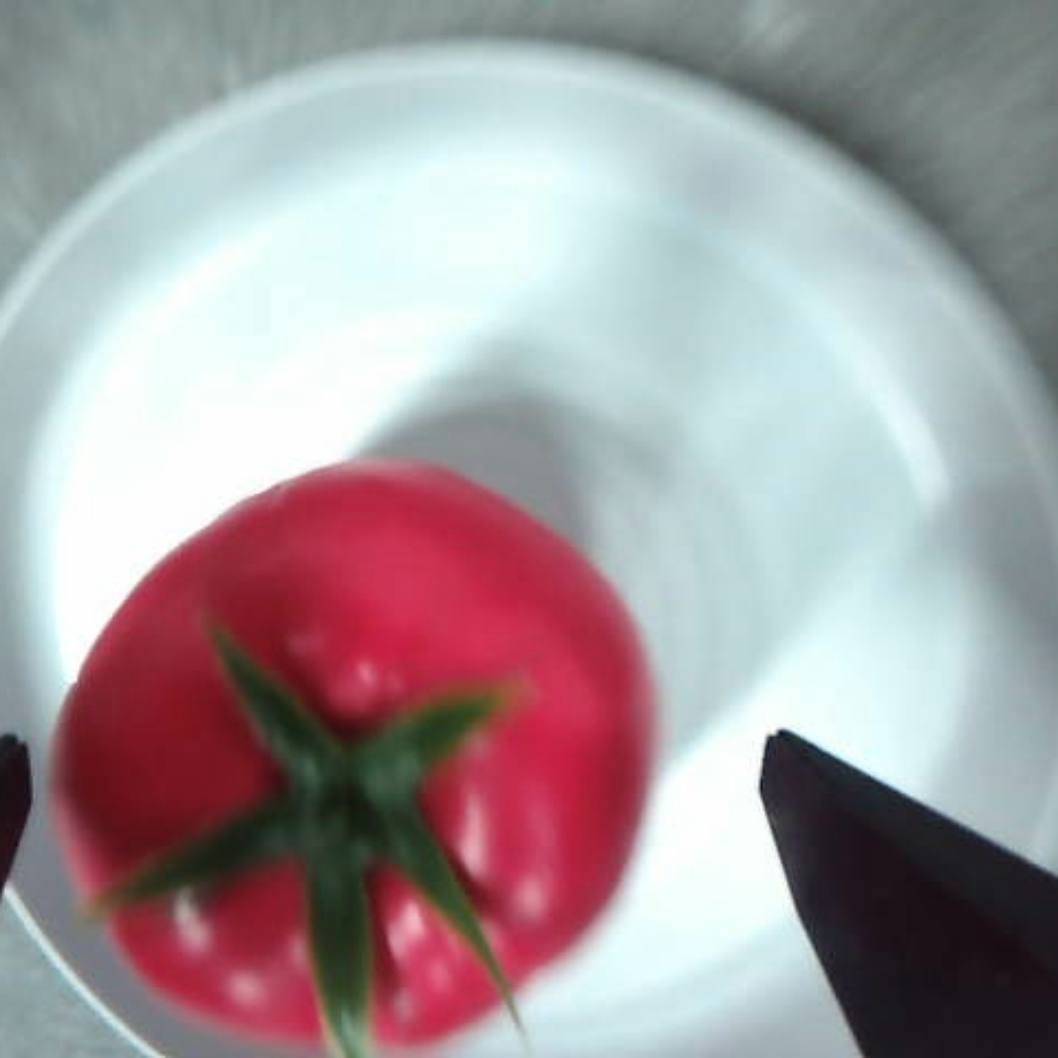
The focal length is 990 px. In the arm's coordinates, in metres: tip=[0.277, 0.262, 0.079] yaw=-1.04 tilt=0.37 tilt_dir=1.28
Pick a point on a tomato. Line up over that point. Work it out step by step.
Tomato: pixel (360, 752)
Spot straight below the gripper: (402, 765)
Gap right in the image ≈ -0.002 m
Gap up in the image ≈ 0.005 m
Image right, in the arm's axes = (cos(yaw), sin(yaw)) = (cos(-1.04), sin(-1.04)) = (0.506, -0.862)
Image up, in the arm's axes = (-sin(yaw), cos(yaw)) = (0.862, 0.506)
Move = gap right × image right + gap up × image up = -0.002 × (0.506, -0.862) + 0.005 × (0.862, 0.506) = (0.003, 0.004) m
Target = tip + move = (0.277, 0.262) + (0.003, 0.004) = (0.280, 0.266) m
Distance to move = √(0.003² + 0.004²) = 0.005 m
Lined up to begin with (within 0.02 m)? 0.005 < 0.02, so yes
